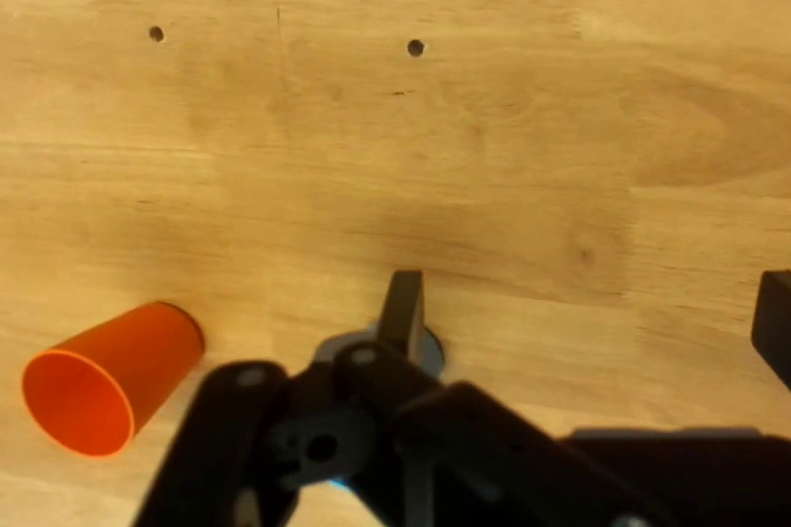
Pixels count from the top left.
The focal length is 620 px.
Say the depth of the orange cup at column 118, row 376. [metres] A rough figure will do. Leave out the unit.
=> 0.36
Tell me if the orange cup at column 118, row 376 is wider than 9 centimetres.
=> nope
